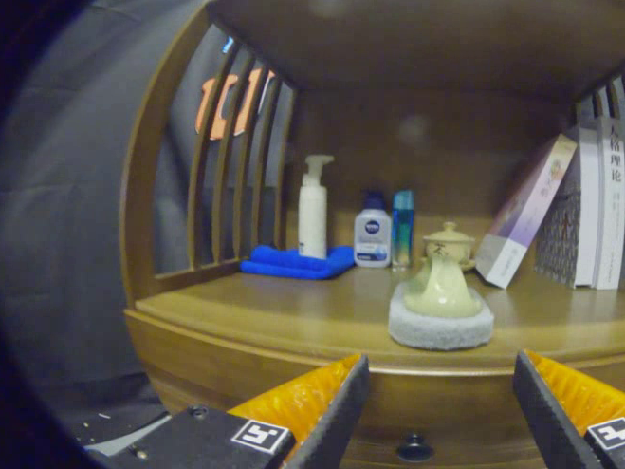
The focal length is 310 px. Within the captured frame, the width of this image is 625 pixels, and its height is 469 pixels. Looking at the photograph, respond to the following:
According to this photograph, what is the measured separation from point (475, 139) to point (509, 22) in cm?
26.0

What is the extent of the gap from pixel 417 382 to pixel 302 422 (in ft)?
0.300

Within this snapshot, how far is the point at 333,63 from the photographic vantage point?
421 millimetres

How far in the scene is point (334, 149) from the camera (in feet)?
1.760

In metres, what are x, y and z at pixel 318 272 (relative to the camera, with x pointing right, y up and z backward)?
(0.006, -0.055, -0.396)

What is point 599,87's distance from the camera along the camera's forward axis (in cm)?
25.4

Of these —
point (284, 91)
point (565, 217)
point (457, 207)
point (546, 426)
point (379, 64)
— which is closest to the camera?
point (546, 426)

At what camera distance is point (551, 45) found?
22.5 cm

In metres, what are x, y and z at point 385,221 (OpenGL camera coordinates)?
(0.114, 0.023, -0.469)

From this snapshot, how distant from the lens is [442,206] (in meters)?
0.469

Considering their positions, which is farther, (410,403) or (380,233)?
(380,233)

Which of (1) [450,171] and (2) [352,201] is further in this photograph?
(2) [352,201]

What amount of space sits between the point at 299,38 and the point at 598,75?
0.449 metres

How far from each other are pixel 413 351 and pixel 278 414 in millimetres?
110

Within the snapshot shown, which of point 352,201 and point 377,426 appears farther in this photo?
point 352,201

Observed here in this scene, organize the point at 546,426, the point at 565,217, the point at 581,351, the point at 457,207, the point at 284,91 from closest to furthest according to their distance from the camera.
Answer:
the point at 546,426 → the point at 581,351 → the point at 565,217 → the point at 457,207 → the point at 284,91

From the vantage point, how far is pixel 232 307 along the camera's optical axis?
27.2 cm

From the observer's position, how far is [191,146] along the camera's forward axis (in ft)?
3.403

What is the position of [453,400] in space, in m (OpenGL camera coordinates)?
(0.072, -0.114, -0.140)

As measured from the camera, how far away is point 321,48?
0.377m

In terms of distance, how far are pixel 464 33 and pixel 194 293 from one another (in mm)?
469

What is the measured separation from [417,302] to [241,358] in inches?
5.12

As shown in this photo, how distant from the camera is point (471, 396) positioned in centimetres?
13.6
